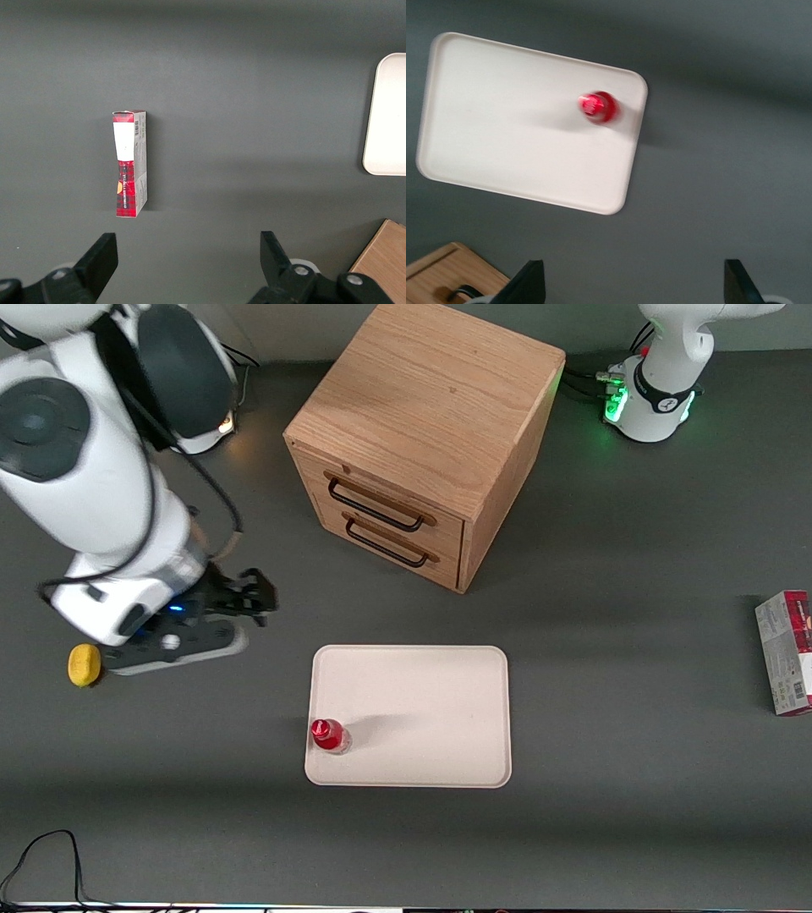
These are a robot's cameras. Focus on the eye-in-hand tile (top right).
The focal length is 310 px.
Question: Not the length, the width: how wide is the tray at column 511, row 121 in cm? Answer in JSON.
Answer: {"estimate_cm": 27.0}

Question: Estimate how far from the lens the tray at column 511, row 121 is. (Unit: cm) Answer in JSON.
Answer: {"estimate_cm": 55.8}

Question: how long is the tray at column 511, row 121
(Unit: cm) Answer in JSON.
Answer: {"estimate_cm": 39.4}

